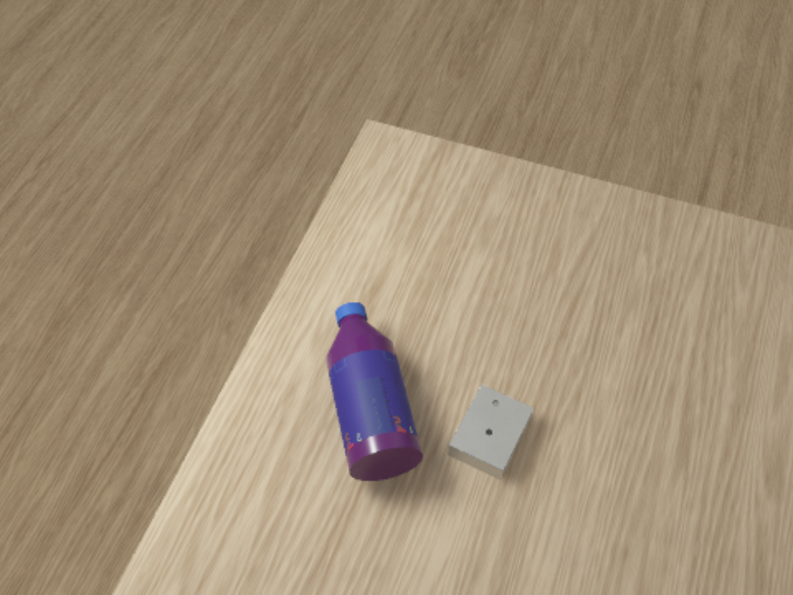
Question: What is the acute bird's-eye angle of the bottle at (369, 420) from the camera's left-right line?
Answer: About 77 degrees.

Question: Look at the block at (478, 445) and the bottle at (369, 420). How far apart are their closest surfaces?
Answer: About 2.8 cm.

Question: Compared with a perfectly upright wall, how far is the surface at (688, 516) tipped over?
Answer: About 90 degrees.

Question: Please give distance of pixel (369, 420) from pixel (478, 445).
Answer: About 10.7 cm.

